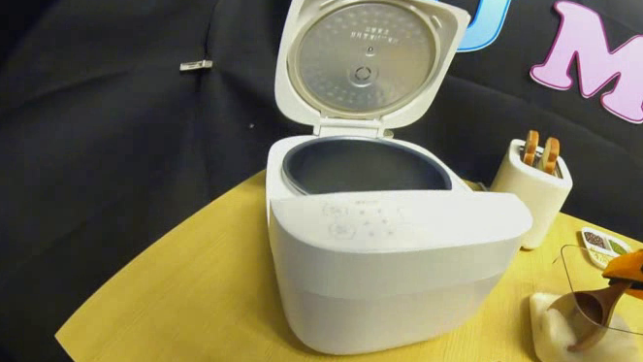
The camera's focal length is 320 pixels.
**camera-to-surface at (191, 309) minus camera-to-surface at (446, 353)? Round it.**
5 cm behind.

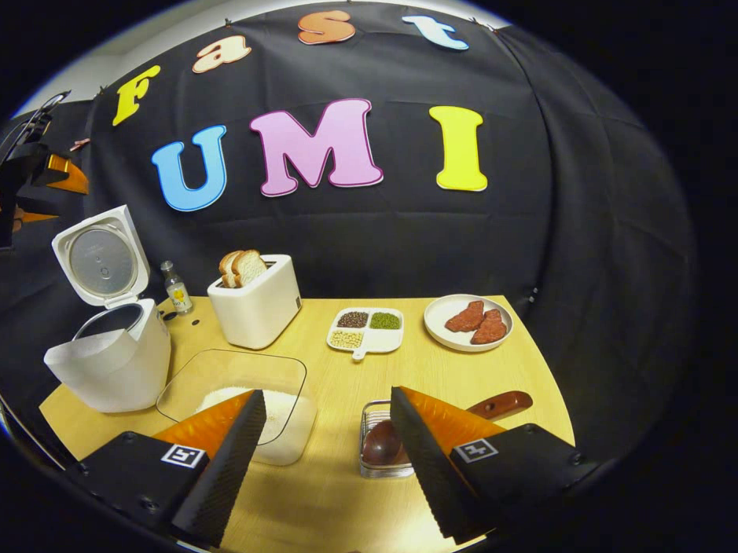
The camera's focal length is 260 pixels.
**camera-to-surface at (526, 335) minus camera-to-surface at (311, 451)? Round it.**
19 cm behind.

